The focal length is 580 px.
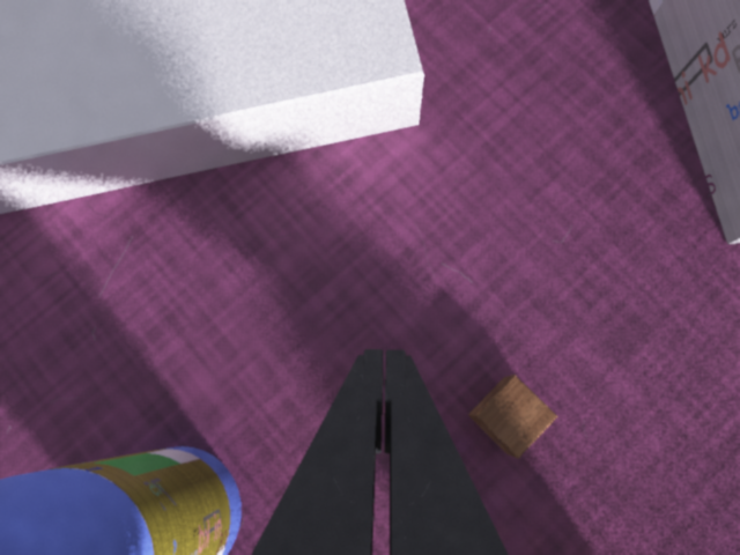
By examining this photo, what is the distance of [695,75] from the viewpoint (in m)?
0.231

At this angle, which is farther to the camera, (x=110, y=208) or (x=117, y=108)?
(x=110, y=208)

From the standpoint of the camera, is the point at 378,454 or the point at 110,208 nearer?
the point at 378,454

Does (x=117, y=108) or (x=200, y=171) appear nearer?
(x=117, y=108)

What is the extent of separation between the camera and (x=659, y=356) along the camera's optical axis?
222 millimetres

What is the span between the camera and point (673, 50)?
0.243 metres

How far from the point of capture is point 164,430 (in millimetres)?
221

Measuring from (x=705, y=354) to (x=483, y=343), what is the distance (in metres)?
0.084

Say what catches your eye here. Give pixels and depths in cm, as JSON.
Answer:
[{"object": "cube", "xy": [512, 415], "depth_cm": 20.0}, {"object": "box", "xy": [190, 87], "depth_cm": 20.9}]

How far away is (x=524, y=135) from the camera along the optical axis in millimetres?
243

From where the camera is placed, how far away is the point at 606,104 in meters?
0.245

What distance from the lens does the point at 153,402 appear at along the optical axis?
22.4cm

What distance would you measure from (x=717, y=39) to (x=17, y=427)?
0.299 meters

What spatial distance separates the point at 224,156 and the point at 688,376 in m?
0.199

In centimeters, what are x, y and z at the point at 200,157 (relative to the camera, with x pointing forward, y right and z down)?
(23.2, -6.7, -4.8)

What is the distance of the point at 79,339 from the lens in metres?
0.230

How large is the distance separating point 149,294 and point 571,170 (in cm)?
17.8

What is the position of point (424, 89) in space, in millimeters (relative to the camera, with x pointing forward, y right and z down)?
(249, 23, -80)
